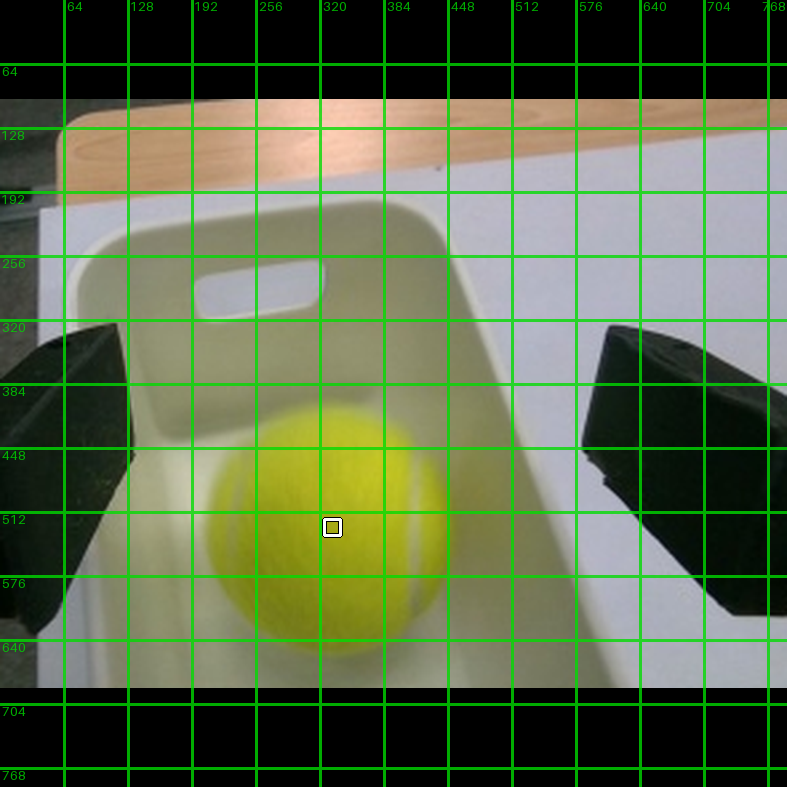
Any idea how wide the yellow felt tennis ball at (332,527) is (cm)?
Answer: 6.8 centimeters.
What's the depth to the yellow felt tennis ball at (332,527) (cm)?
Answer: 15.0 centimeters.
